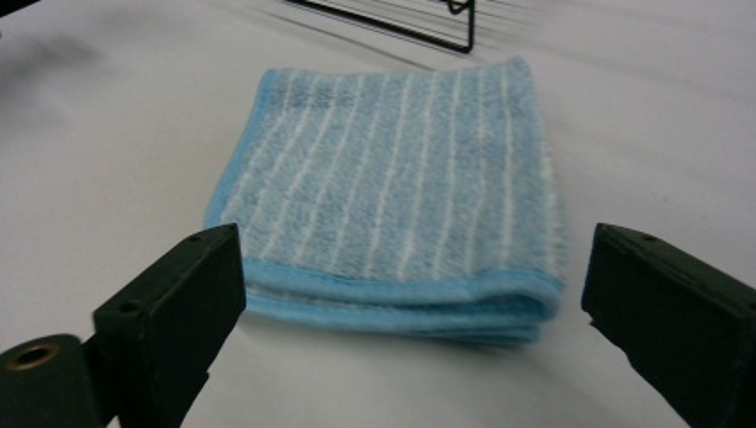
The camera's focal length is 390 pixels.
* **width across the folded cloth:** 148 millimeters
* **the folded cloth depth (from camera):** 171 millimeters
